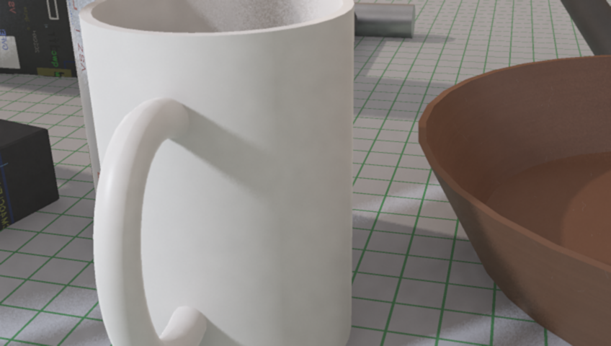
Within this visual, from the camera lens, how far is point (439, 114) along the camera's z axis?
0.305m

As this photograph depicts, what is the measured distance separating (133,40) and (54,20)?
0.353 meters

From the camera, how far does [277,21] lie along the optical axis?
235 mm

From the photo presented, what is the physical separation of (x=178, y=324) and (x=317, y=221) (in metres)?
0.046

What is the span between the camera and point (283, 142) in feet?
0.604

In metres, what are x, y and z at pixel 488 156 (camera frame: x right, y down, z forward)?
(0.081, -0.008, 0.329)

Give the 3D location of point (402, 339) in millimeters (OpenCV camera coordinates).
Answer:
(31, 53, 235)

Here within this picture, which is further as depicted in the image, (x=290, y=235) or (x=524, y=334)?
(x=524, y=334)

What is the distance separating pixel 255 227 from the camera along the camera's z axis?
0.190 m

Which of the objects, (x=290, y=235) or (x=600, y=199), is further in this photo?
(x=600, y=199)

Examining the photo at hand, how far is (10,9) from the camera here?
49.9cm

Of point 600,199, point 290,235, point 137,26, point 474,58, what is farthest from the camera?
point 474,58

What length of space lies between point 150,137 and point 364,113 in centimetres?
28.3

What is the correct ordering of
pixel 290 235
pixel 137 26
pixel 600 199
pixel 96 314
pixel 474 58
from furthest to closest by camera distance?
pixel 474 58, pixel 600 199, pixel 96 314, pixel 137 26, pixel 290 235

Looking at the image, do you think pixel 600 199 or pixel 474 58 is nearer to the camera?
pixel 600 199

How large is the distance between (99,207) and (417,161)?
0.767 feet

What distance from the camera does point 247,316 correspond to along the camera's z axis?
0.657ft

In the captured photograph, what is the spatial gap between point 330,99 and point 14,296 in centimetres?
14.5

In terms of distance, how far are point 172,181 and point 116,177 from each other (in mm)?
32

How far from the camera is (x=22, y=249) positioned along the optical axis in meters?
0.292

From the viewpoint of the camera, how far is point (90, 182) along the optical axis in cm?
35.0

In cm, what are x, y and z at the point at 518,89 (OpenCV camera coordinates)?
(10.1, -4.0, 35.2)

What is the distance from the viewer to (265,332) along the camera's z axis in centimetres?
20.4
